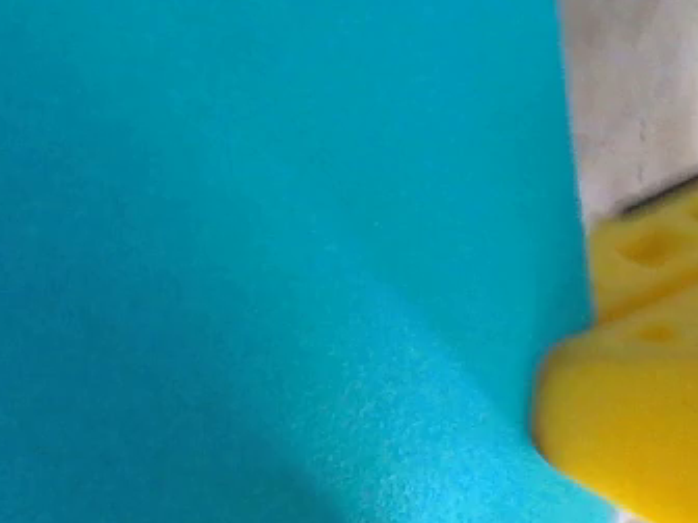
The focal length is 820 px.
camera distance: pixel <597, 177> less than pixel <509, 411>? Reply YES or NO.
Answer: NO.
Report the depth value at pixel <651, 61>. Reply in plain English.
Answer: Measured from the camera, pixel <651, 61> is 266mm away.
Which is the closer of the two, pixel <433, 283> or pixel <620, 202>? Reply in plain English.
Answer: Between pixel <433, 283> and pixel <620, 202>, the one closer to the camera is pixel <433, 283>.
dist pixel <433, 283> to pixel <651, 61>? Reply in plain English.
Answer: The Euclidean distance from pixel <433, 283> to pixel <651, 61> measures 207mm.
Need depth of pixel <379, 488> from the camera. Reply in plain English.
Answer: Pixel <379, 488> is at a depth of 92mm.
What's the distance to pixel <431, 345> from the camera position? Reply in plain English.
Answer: The scene depth at pixel <431, 345> is 94mm.
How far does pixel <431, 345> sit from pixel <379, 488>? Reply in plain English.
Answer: Straight-line distance, pixel <379, 488> to pixel <431, 345>: 17mm.
